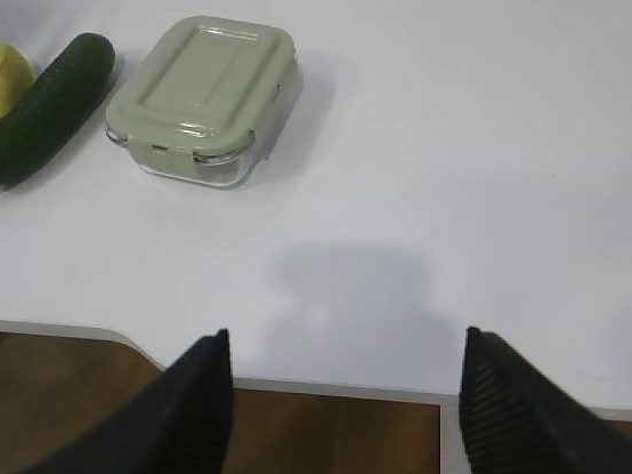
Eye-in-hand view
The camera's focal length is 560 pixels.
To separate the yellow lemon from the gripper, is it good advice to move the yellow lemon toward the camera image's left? yes
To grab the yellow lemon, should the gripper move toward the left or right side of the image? left
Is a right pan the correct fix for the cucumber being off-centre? no
